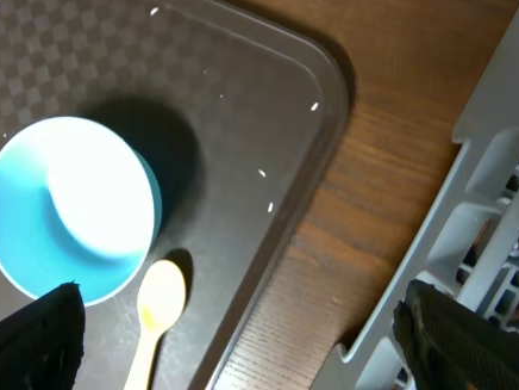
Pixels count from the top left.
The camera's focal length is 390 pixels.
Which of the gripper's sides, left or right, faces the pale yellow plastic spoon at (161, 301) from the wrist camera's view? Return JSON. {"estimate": "left"}
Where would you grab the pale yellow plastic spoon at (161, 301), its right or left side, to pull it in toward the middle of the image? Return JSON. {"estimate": "right"}
